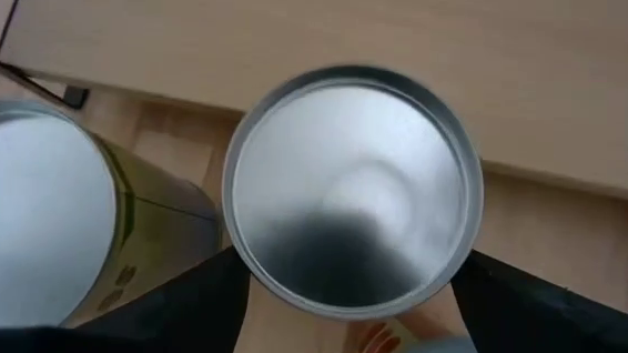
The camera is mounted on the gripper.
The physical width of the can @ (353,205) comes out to 6 cm.
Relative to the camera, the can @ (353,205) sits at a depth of 9 cm.
